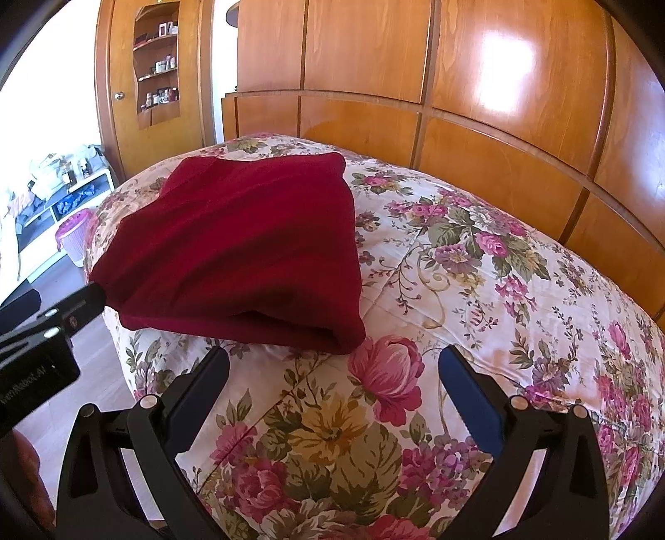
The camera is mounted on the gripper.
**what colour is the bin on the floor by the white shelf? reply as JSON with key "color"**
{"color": "pink"}

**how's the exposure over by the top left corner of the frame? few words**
overexposed, blown out to white

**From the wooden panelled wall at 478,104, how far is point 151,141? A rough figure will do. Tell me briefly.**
The Euclidean distance from the wooden panelled wall at 478,104 to point 151,141 measures 2.19 m.

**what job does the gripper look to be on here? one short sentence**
It looks to be folding or handling a dark red cloth on a bed.

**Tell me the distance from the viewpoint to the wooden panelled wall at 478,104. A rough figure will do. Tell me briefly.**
The wooden panelled wall at 478,104 appears at a camera distance of 0.36 m.

